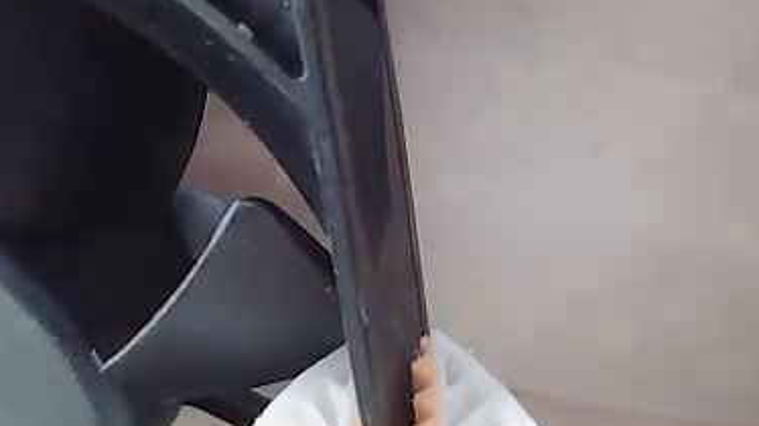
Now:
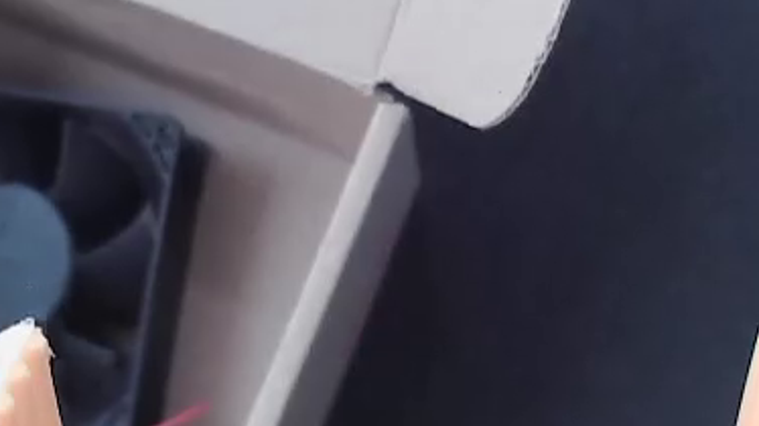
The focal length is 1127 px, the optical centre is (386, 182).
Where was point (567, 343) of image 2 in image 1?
out of view
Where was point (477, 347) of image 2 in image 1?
out of view
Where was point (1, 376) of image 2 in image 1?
moved
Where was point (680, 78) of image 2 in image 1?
out of view
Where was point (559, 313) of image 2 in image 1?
out of view
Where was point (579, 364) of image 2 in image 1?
out of view
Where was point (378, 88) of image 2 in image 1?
out of view
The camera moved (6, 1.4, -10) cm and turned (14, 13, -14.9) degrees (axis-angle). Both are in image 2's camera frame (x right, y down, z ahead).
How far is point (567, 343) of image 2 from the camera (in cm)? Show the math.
Same point in image 1: out of view, so can't triangulate
Depth ≈ 30.9 cm
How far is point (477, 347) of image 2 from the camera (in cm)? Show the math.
Same point in image 1: out of view, so can't triangulate
Depth ≈ 31.1 cm
